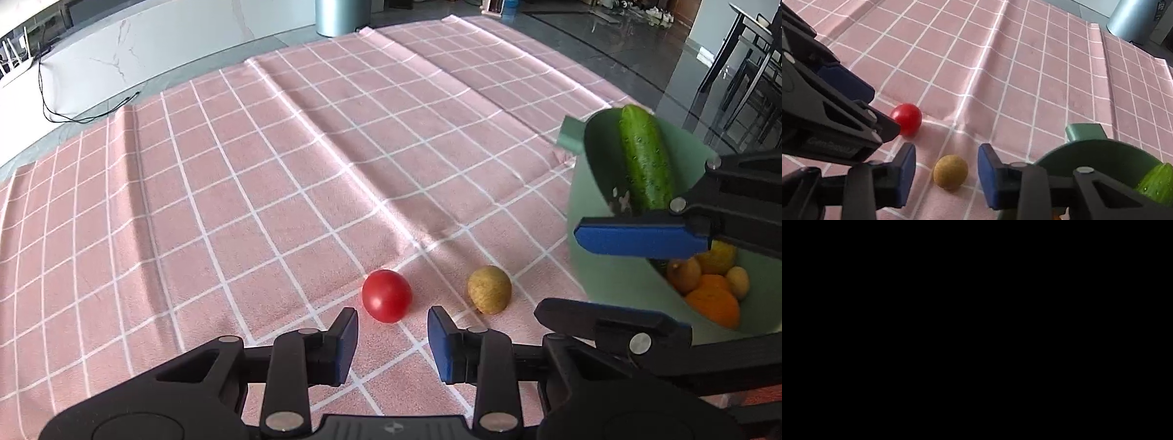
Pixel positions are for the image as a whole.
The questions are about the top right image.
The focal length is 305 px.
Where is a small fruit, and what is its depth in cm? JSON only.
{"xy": [950, 171], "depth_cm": 22.2}
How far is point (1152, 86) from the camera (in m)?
0.42
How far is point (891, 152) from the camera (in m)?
0.24
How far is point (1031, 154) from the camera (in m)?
0.27
